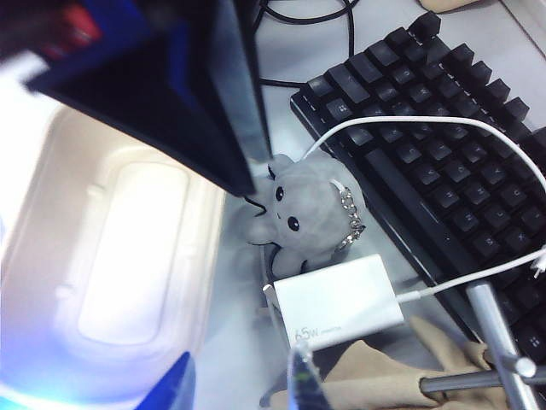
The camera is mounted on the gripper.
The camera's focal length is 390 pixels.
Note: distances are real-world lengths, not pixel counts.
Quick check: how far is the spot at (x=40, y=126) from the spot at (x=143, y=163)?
8.5cm
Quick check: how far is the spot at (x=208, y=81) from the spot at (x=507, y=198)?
21.8cm
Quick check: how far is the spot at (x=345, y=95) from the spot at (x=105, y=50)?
20.9cm
